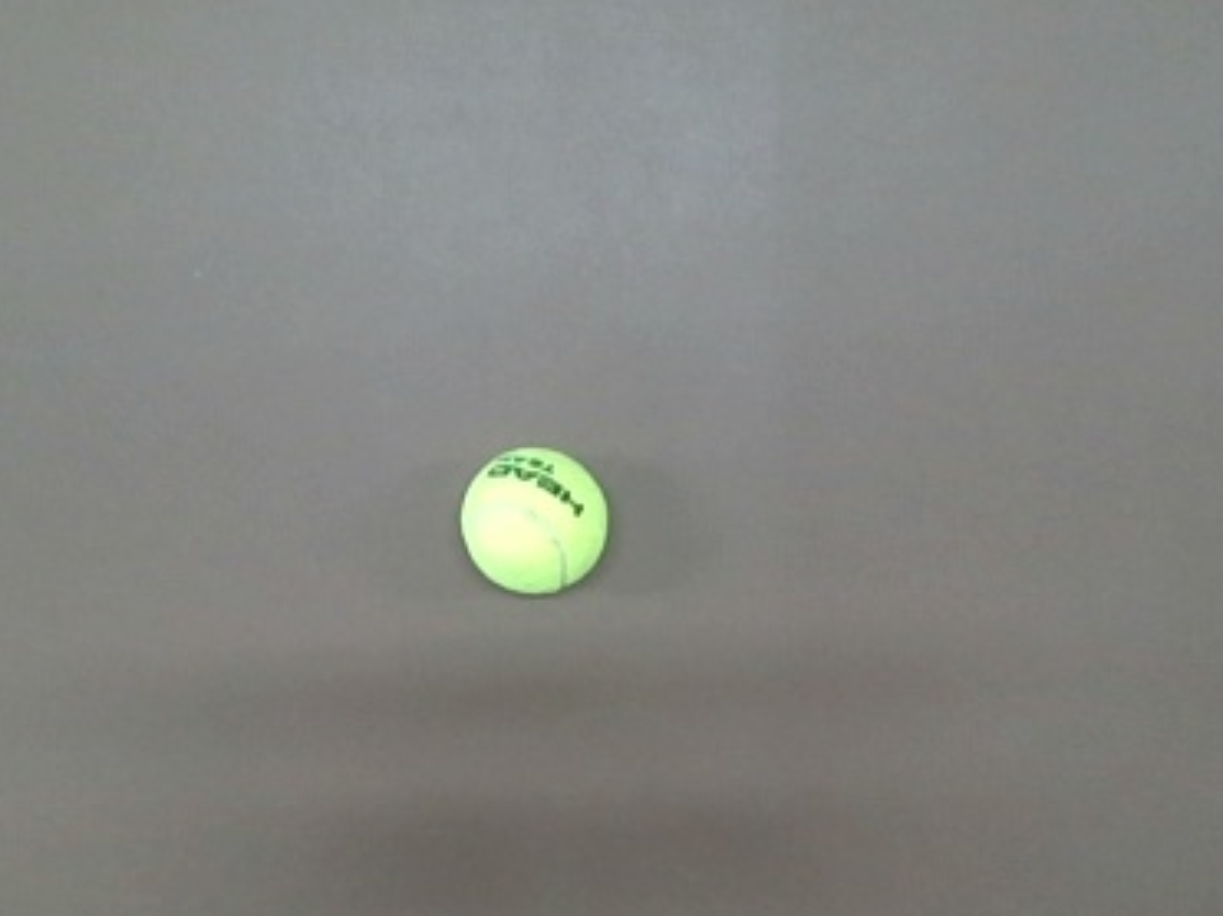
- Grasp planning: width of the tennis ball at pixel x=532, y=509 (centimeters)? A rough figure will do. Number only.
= 6
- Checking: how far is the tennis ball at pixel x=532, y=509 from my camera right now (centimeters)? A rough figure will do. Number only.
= 56
